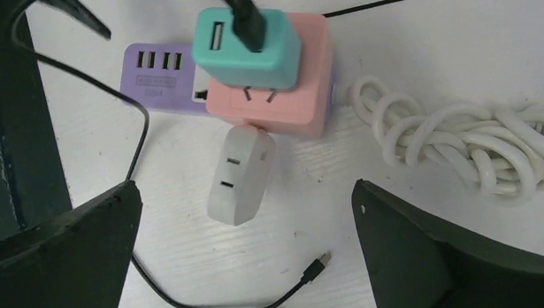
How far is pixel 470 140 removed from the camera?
23.2cm

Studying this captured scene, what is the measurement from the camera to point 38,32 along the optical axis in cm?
33.8

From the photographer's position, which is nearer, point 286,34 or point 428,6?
point 286,34

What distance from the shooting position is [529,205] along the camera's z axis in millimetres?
255

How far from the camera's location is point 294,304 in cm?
28.6

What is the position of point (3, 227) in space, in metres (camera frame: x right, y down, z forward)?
(-0.251, 0.069, 0.343)

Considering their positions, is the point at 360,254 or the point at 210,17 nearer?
the point at 210,17

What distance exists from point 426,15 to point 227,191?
7.38 inches

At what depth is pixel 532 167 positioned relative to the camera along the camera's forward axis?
228 mm

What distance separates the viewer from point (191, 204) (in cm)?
30.4

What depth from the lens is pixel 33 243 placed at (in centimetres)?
8.3

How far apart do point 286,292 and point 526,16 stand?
0.823 ft

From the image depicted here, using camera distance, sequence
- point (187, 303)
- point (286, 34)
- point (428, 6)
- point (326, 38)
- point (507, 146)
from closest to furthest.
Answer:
1. point (286, 34)
2. point (326, 38)
3. point (507, 146)
4. point (428, 6)
5. point (187, 303)

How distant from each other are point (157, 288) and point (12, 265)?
0.259 meters

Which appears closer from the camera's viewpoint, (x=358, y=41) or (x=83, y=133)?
(x=358, y=41)

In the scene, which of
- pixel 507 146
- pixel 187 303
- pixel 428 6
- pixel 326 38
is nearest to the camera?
pixel 326 38

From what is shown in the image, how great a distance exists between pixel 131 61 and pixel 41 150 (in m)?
0.135

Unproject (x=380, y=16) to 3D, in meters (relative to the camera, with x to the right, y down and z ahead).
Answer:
(0.077, -0.099, 0.274)

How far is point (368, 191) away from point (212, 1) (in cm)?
23.0

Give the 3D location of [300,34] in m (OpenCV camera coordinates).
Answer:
(0.014, -0.061, 0.196)

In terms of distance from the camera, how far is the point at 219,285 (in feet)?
0.978

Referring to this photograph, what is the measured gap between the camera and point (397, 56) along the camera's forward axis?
0.893ft

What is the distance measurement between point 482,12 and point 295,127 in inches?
6.40
